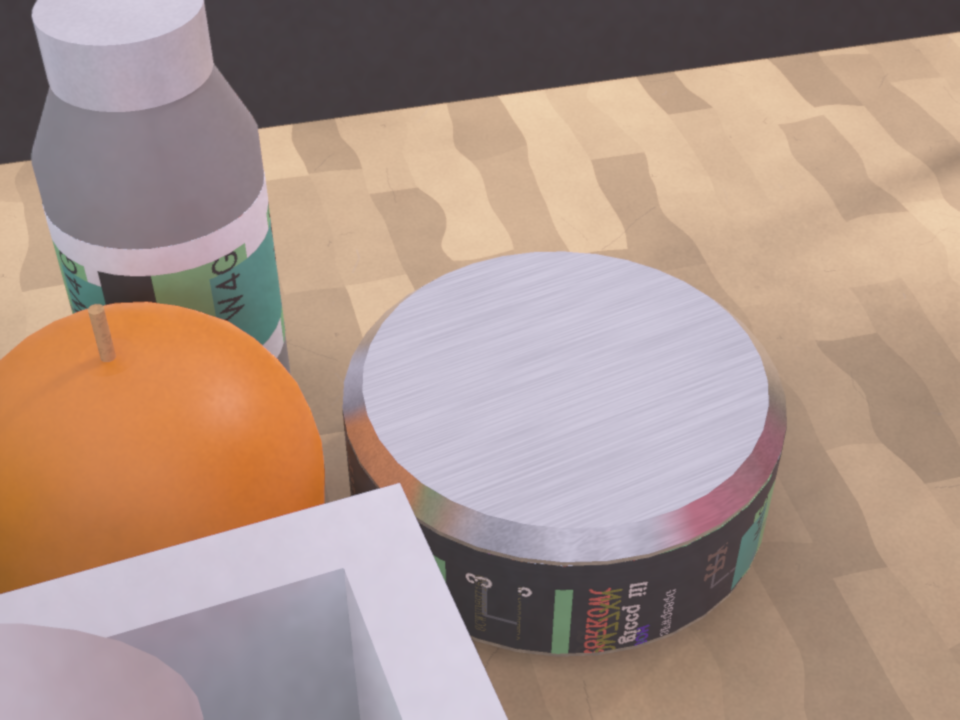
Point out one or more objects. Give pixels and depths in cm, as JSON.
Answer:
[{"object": "can", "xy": [571, 446], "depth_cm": 23.1}]

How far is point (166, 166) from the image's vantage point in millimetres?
233

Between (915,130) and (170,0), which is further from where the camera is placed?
(915,130)

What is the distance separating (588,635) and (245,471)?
6.9cm

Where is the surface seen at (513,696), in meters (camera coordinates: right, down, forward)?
(0.006, 0.061, 0.233)

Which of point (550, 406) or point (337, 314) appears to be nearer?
point (550, 406)

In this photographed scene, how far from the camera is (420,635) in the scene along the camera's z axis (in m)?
0.152

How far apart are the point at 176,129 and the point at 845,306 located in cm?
16.9

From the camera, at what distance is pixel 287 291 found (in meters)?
0.319

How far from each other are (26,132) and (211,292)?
1.041 feet

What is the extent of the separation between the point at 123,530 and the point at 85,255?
6.7cm

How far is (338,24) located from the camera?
0.533m

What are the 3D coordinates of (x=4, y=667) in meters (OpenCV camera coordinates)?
(-0.040, 0.026, 0.109)

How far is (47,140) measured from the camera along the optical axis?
0.237 meters

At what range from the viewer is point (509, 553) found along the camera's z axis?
218 mm

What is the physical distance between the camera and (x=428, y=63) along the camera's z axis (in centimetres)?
55.6

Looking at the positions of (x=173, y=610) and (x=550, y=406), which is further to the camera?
(x=550, y=406)

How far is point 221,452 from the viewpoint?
0.675 ft
